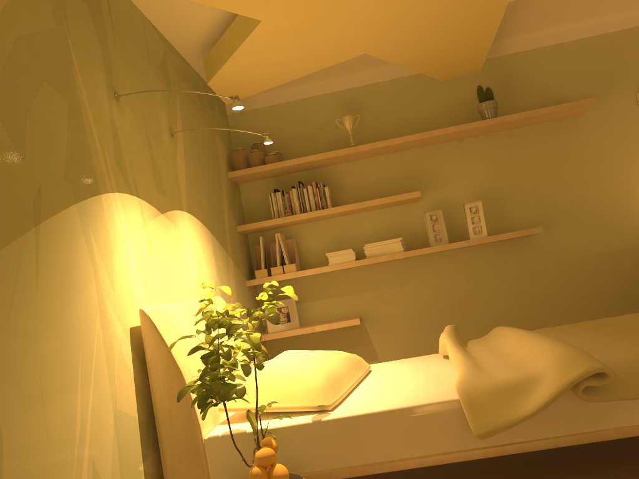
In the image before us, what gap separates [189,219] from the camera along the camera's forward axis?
298 cm

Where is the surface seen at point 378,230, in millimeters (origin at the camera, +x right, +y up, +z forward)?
(445, 68, 4175)

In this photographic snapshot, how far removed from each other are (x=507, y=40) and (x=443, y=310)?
208cm

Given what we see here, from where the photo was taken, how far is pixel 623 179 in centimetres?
400

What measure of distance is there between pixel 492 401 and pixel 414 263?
7.57ft

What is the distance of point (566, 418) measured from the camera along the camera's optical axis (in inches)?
74.2

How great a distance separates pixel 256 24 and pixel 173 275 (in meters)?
1.29

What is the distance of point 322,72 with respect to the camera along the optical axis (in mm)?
4118

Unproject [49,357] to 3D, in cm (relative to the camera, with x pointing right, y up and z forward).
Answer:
(-76, -33, 156)

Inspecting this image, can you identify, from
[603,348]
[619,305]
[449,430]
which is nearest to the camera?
[449,430]

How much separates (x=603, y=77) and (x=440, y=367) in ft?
9.13

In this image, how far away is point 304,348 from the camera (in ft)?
13.7

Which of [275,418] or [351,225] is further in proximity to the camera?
[351,225]

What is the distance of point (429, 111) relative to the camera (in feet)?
13.7

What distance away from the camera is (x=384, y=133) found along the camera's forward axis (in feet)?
13.8

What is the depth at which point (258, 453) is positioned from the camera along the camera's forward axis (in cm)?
169

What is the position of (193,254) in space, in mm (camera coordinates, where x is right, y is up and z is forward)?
(-670, -78, 2951)

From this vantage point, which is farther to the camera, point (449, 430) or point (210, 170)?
point (210, 170)

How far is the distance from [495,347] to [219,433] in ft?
4.37

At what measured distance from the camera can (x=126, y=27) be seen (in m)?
2.60

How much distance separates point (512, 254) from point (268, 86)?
2120 mm

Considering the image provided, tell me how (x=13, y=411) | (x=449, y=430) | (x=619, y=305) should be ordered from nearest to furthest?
(x=13, y=411) → (x=449, y=430) → (x=619, y=305)

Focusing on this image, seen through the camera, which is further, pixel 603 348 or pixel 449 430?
pixel 603 348
